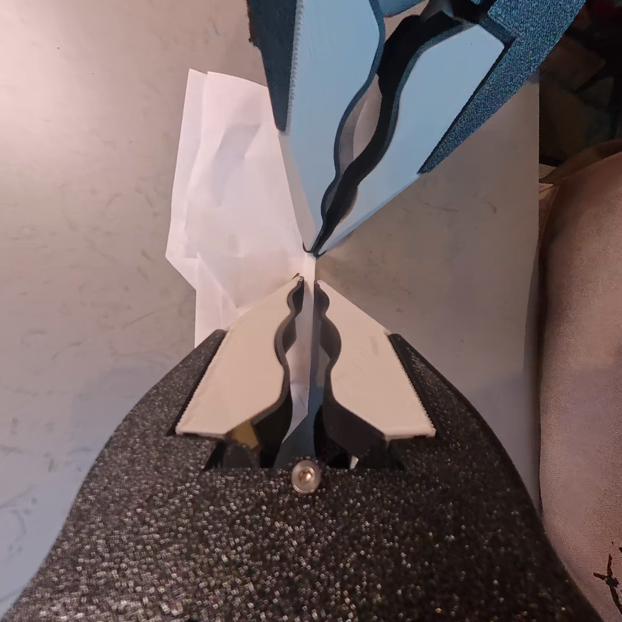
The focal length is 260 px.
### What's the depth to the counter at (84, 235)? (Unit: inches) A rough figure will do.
5 in

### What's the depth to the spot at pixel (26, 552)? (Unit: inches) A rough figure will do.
4 in

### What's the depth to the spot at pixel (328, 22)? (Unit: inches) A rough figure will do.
3 in

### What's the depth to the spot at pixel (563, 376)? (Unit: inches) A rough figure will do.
8 in

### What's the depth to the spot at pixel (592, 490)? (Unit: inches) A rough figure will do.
7 in

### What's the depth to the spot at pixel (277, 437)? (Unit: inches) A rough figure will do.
3 in

